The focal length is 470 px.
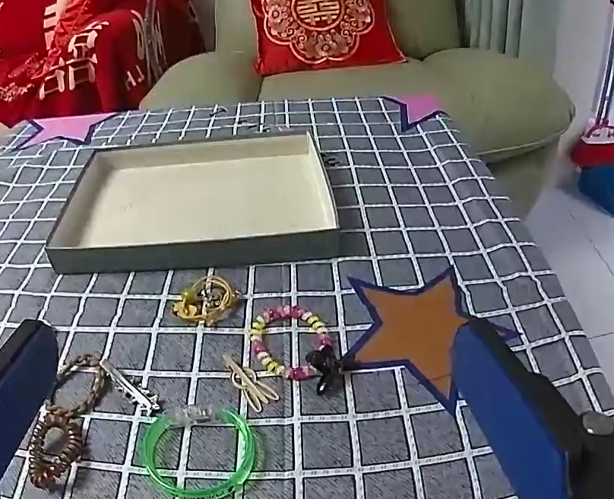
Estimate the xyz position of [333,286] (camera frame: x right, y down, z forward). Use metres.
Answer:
(0.025, 0.035, 0.439)

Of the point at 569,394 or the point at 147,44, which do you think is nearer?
the point at 569,394

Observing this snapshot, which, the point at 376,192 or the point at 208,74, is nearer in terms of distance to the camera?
the point at 376,192

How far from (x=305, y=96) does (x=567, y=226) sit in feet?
3.299

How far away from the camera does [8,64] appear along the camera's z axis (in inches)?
51.55

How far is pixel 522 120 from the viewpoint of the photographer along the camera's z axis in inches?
35.47

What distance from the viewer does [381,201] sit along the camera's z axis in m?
0.541

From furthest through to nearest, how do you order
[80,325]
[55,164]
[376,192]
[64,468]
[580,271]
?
1. [580,271]
2. [55,164]
3. [376,192]
4. [80,325]
5. [64,468]

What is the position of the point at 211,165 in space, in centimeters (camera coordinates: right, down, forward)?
(-12.5, -11.0, 59.9)

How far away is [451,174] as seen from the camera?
58.0cm

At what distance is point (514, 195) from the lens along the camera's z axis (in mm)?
1034

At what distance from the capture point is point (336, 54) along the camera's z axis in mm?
1158

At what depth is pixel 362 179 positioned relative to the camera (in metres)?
0.576

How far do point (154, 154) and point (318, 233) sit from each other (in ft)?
0.902

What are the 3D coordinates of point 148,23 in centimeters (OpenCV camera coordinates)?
(-38.4, -55.1, 100.6)

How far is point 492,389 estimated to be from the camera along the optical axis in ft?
0.305

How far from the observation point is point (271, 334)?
1.298ft

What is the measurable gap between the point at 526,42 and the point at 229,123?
923 mm

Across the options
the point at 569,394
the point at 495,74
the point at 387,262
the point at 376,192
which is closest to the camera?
the point at 569,394

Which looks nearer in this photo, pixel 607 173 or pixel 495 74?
pixel 495 74

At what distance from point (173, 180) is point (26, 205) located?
8.16 inches

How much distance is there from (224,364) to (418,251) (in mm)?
226

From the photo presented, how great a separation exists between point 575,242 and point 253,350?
4.403 feet
